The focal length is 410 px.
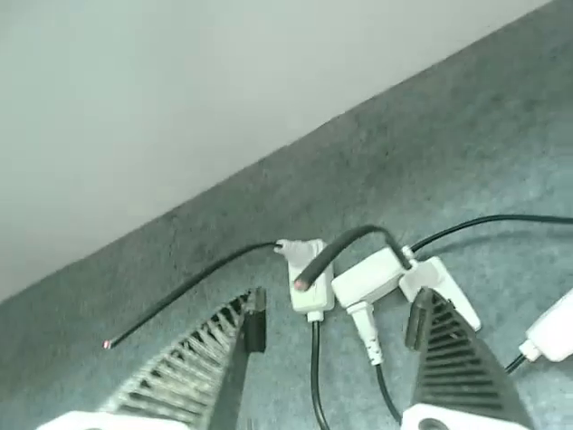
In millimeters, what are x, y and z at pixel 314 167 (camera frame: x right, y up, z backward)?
(24, 41, -344)

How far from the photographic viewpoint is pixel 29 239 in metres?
0.408

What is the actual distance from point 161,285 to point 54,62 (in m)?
0.207

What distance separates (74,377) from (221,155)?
0.853ft

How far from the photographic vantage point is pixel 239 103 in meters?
0.316

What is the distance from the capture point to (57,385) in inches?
16.11

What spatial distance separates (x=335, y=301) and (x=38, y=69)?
24.9 cm

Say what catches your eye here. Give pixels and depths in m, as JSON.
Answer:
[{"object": "pale wall", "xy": [179, 107], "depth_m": 0.308}]

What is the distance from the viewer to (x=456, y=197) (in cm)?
28.1

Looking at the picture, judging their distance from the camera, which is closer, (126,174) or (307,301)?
(307,301)

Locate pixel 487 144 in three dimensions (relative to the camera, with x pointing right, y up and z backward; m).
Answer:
(0.140, 0.049, -0.281)

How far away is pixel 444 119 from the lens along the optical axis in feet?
0.991

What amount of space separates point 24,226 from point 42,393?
0.171m

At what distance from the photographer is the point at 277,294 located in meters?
0.323

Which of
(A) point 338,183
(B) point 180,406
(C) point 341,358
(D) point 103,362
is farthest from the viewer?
(D) point 103,362

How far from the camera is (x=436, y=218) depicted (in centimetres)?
28.3

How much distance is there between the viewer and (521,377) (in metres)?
0.231

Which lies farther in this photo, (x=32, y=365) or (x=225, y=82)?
(x=32, y=365)
